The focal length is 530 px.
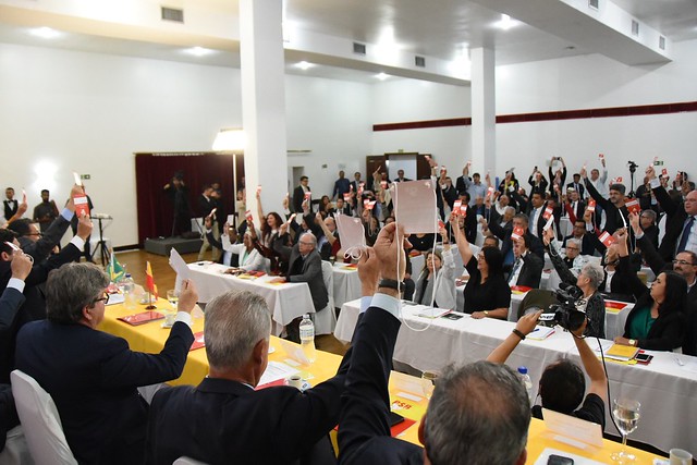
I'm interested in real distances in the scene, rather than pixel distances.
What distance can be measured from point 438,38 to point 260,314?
9892 mm

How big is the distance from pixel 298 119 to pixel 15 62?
7305 mm

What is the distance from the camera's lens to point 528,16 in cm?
704

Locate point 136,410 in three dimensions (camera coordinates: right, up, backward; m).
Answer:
(-0.92, -0.77, -2.33)

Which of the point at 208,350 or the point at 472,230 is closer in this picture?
the point at 208,350

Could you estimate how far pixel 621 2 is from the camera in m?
7.97

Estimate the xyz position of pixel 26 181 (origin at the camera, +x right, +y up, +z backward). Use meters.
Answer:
(-6.42, 1.02, -10.66)

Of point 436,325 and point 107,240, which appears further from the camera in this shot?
point 107,240

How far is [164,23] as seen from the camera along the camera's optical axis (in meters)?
7.39

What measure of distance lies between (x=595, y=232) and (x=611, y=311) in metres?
3.32

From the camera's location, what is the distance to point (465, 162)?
52.2 ft

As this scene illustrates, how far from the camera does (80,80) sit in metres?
11.3

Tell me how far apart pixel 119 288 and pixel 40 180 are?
7440 millimetres

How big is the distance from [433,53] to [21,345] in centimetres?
1119

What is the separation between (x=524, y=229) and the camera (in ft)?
18.3

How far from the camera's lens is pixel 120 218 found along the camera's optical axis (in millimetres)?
12148

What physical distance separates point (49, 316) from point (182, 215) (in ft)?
35.1

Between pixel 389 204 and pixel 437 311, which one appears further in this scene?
pixel 389 204

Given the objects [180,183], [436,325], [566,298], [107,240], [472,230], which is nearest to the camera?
[566,298]

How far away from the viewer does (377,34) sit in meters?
9.93

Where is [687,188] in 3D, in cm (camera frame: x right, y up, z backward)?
(676, 87, -1066)

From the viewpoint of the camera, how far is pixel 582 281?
3.88m

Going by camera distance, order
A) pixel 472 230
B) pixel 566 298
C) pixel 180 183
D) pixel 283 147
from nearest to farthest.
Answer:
pixel 566 298
pixel 283 147
pixel 472 230
pixel 180 183
